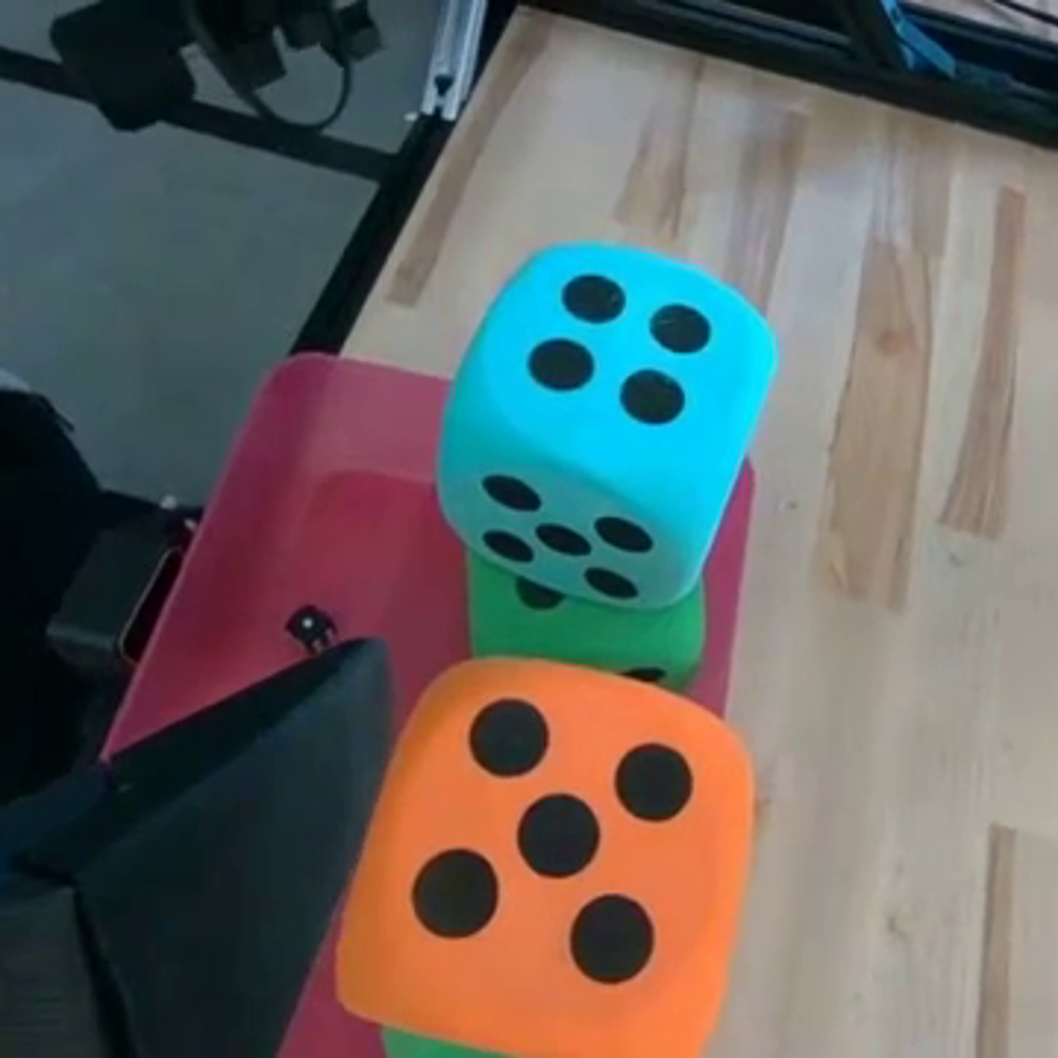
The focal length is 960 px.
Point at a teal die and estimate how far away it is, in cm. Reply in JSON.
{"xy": [609, 412], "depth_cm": 24.9}
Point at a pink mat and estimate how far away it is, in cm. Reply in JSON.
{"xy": [307, 559], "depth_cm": 38.3}
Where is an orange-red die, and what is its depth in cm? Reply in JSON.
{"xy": [556, 853], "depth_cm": 19.6}
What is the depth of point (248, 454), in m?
0.341
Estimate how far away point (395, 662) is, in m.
0.372
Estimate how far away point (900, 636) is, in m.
0.409
